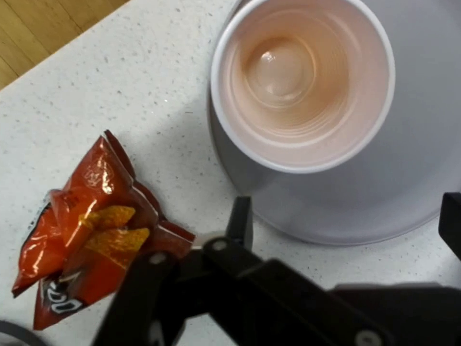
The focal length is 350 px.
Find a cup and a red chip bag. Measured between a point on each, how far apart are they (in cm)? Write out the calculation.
Cup: pixel (304, 61), depth ≈ 28.4 cm
Red chip bag: pixel (103, 224), depth ≈ 25.5 cm
Difference across the image ≈ 19.5 cm
Depth difference = 28.4 − 25.5 = 2.9 cm
Straight-line distance = √(difference across the image² + depth difference²) = √(19.5² + 2.9²) = 19.7 cm
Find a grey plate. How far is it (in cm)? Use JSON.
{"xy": [357, 203], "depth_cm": 33.6}
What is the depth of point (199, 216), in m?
0.32
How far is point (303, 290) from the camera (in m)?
0.08
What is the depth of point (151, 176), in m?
0.30
